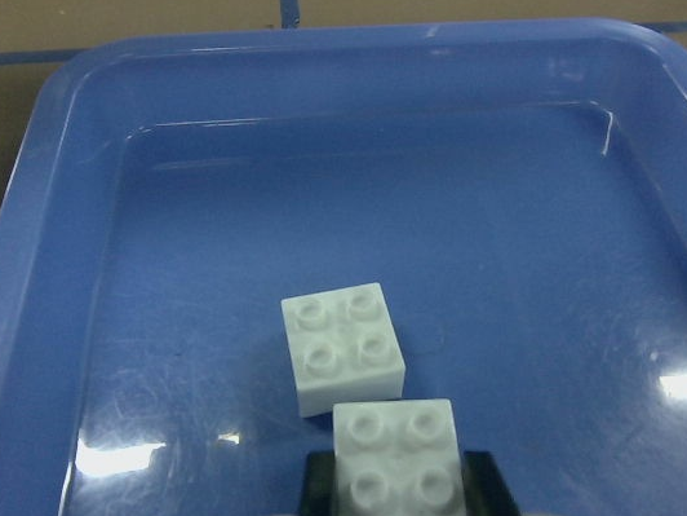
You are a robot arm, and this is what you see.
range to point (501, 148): 26 centimeters
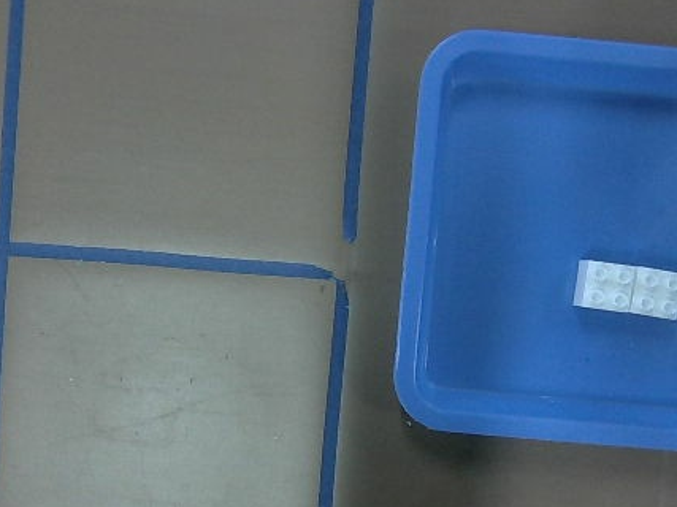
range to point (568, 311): 52 centimeters
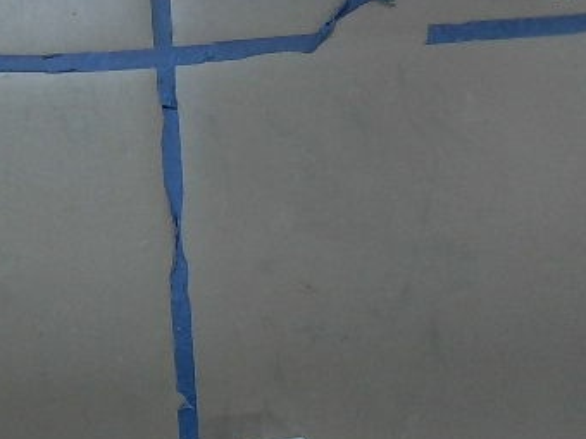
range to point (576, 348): 42 centimeters
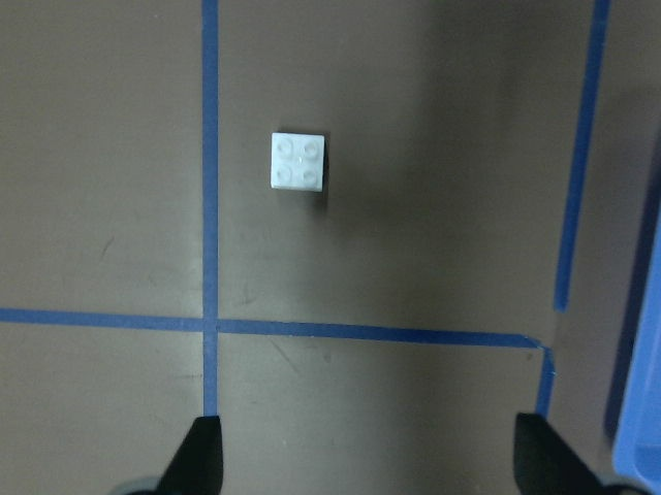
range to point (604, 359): 33 centimeters
